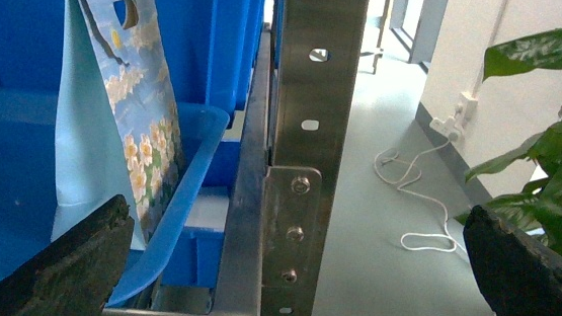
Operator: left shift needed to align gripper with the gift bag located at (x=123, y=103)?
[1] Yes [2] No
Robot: [1]
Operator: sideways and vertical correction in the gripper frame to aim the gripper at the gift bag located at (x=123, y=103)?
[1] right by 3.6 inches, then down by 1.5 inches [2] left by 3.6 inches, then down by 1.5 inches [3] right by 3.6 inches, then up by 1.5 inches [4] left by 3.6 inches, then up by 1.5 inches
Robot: [2]
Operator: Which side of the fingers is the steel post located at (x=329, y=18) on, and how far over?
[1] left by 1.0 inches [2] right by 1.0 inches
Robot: [2]
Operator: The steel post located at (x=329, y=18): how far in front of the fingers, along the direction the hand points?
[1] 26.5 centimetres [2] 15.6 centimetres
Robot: [2]
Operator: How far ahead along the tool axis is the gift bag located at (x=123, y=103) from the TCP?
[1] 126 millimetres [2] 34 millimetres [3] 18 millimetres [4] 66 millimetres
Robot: [1]
